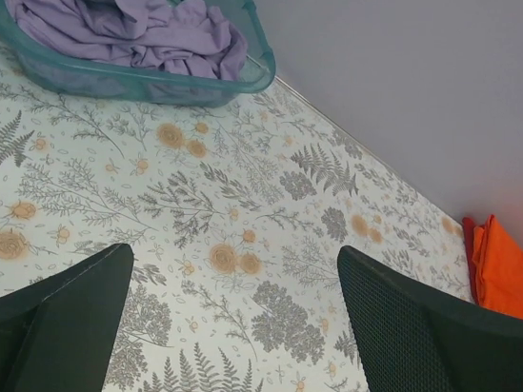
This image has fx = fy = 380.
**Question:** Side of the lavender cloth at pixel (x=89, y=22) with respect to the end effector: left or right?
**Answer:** Left

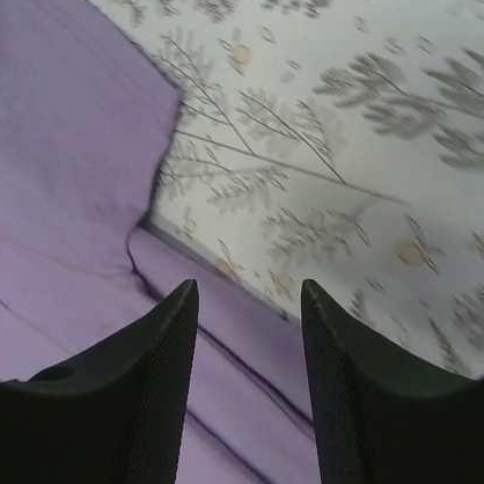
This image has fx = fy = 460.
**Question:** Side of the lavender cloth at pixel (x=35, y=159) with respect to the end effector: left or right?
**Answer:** Left

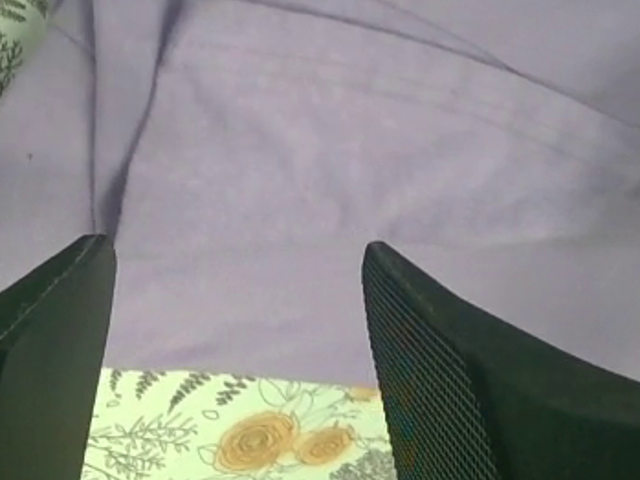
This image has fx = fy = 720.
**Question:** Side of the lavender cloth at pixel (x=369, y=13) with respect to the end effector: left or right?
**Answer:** Right

